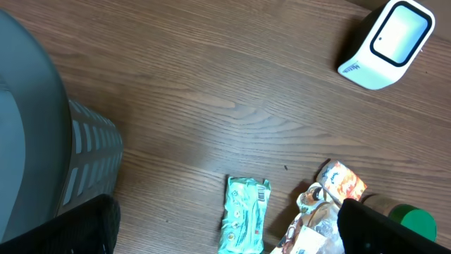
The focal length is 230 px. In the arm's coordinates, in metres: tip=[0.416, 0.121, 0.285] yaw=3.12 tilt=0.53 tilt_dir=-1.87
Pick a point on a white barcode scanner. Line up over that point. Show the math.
White barcode scanner: pixel (393, 32)
Where the gripper would land: (197, 157)
Error right in the picture ≈ 0.301 m
Error up in the picture ≈ 0.202 m
Picture right, in the arm's axes = (cos(yaw), sin(yaw)) = (cos(3.12), sin(3.12)) = (-1.000, 0.022)
Picture up, in the arm's axes = (-sin(yaw), cos(yaw)) = (-0.022, -1.000)
Move = error right * picture right + error up * picture up = 0.301 * (-1.000, 0.022) + 0.202 * (-0.022, -1.000) = (-0.305, -0.195) m
New position = tip + move = (0.416, 0.121) + (-0.305, -0.195) = (0.111, -0.074) m
Distance to move = sqrt((-0.305)^2 + (-0.195)^2) = 0.362 m
Lined up before moving (within 0.02 m)? 0.362 >= 0.02, so no
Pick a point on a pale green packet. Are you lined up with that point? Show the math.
Pale green packet: pixel (248, 193)
Where the gripper would land: (197, 157)
Error right in the picture ≈ 0.081 m
Error up in the picture ≈ -0.056 m
Picture right, in the arm's axes = (cos(yaw), sin(yaw)) = (cos(3.12), sin(3.12)) = (-1.000, 0.022)
Picture up, in the arm's axes = (-sin(yaw), cos(yaw)) = (-0.022, -1.000)
Move = error right * picture right + error up * picture up = 0.081 * (-1.000, 0.022) + (-0.056) * (-0.022, -1.000) = (-0.080, 0.058) m
New position = tip + move = (0.416, 0.121) + (-0.080, 0.058) = (0.336, 0.179) m
Distance to move = sqrt((-0.080)^2 + 0.058^2) = 0.099 m
Lined up (within 0.02 m)? 0.099 >= 0.02, so no
